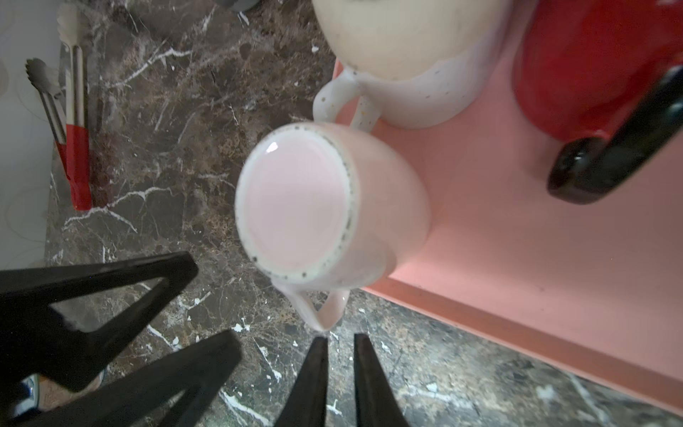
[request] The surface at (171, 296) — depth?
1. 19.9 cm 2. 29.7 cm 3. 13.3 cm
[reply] 3
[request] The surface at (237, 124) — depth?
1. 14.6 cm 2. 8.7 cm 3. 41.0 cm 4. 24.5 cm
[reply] 4
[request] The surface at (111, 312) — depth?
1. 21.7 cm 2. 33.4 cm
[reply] 2
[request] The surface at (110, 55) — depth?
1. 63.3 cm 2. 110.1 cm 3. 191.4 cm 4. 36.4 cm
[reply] 4
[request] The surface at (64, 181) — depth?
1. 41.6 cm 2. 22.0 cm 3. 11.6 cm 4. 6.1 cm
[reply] 1
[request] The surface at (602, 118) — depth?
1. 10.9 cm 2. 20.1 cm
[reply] 1
